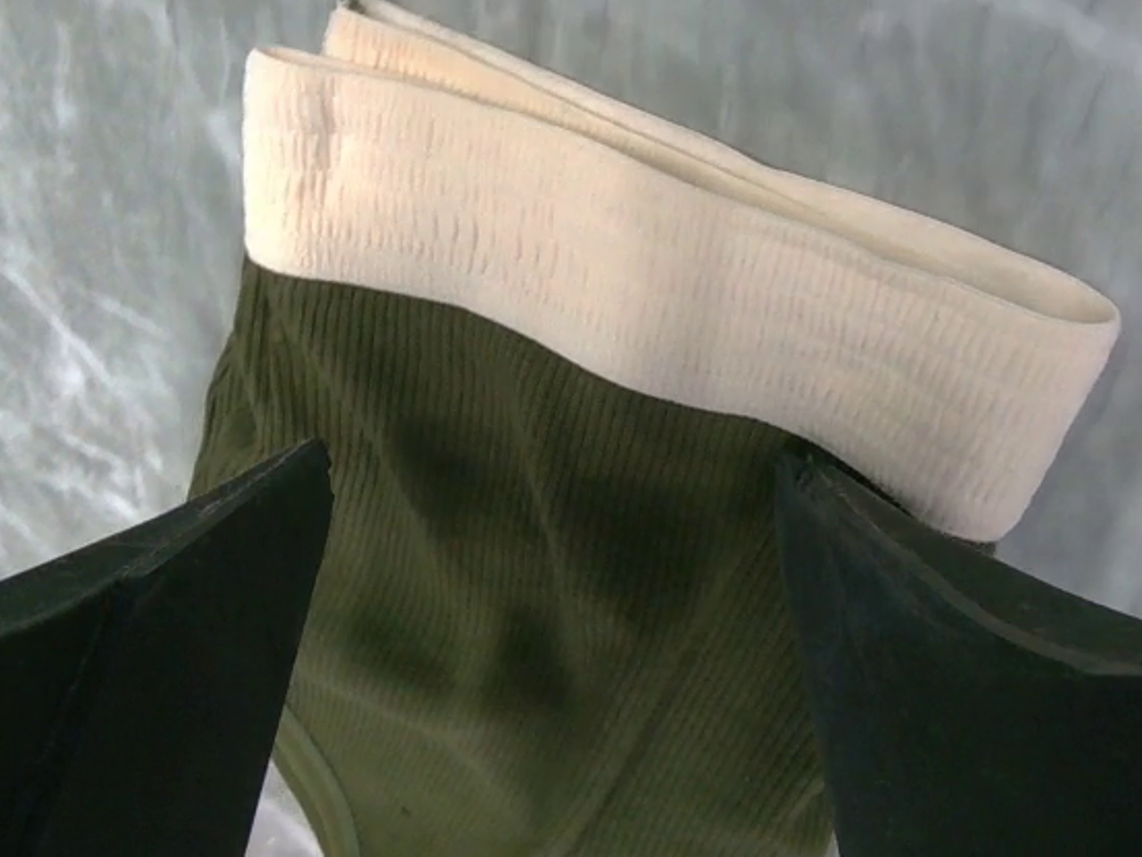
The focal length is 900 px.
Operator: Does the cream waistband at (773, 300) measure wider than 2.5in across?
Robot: no
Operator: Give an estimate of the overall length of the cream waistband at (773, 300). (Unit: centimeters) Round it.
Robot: ~13cm
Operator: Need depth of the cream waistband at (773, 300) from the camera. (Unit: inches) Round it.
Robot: ~5in
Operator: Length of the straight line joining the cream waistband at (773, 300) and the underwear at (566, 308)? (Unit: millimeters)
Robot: ~33mm
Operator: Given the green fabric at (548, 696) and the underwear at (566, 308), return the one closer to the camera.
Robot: the underwear
